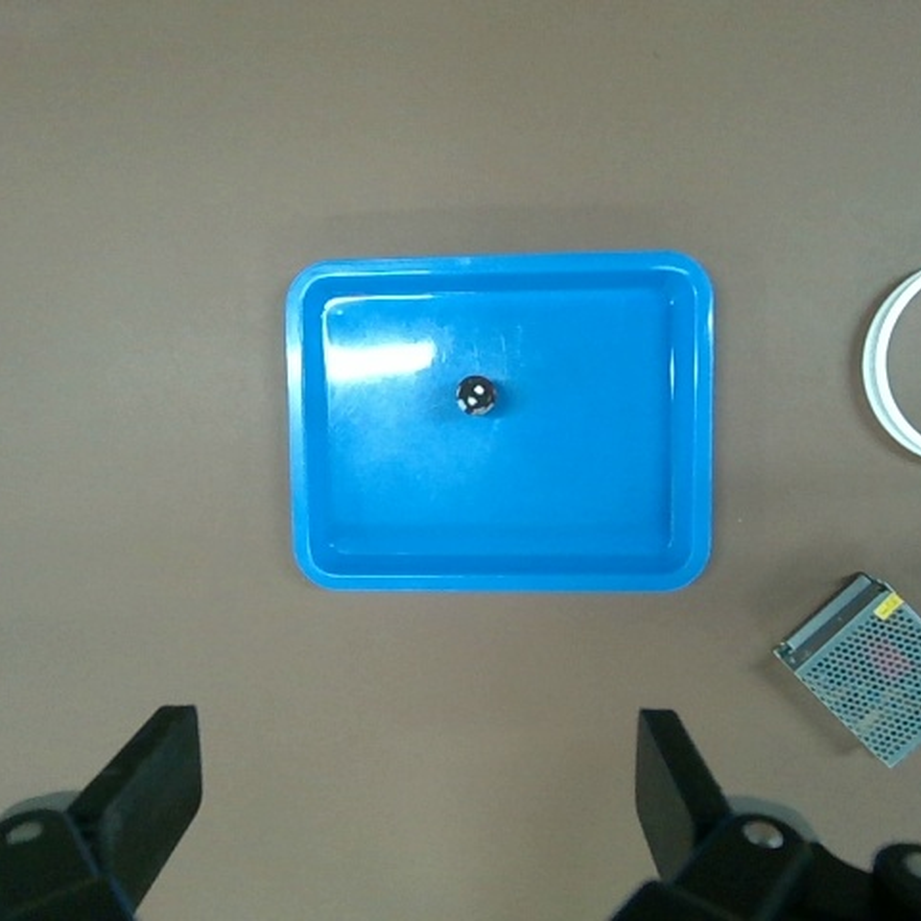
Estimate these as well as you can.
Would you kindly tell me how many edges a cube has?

A cube has 12 edges.

Project the fingertip-to-spot seen at column 474, row 396 vector onto the approach axis: how long is it (mm)?

409

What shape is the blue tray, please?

A rectangle with rounded corners

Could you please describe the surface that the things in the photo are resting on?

They are resting on a plain, flat, brownish-grey surface.

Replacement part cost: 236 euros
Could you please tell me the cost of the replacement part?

The replacement part costs 236 euros.

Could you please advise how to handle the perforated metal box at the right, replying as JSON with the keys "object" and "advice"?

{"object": "perforated metal box", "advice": "Make sure it is unplugged, grip it firmly by its solid sides, and keep anything from poking through the holes."}

